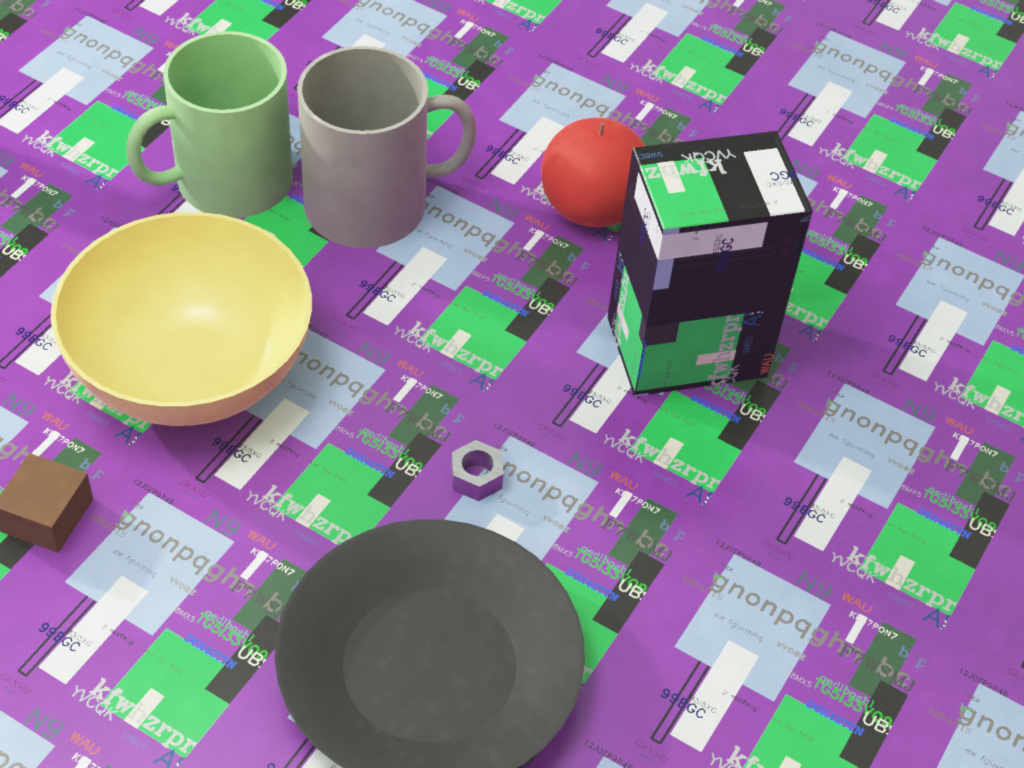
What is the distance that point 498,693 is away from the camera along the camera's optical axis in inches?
40.37

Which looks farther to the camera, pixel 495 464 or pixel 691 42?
pixel 691 42

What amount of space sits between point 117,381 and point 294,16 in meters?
0.400

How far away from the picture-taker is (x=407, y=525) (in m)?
1.073

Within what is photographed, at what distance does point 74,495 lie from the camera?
1070 mm

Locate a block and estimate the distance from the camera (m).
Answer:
(44, 502), 1.063 m

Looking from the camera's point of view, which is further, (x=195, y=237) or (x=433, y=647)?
(x=195, y=237)

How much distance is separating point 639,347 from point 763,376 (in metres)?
0.103

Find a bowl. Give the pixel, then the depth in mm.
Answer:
(182, 317), 1191 mm

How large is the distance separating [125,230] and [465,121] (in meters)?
0.249

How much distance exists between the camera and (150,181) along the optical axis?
1235 mm

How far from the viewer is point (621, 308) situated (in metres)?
1.175

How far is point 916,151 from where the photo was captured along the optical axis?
4.407 ft

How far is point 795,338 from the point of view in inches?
47.91

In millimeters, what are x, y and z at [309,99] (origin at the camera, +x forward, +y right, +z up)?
(1216, -142, 200)

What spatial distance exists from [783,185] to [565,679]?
1.090 feet

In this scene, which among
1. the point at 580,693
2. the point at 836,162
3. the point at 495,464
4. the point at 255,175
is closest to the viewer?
the point at 580,693

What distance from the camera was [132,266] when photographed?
3.861 feet

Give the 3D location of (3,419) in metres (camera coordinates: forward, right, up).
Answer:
(1.136, -0.333, -0.023)
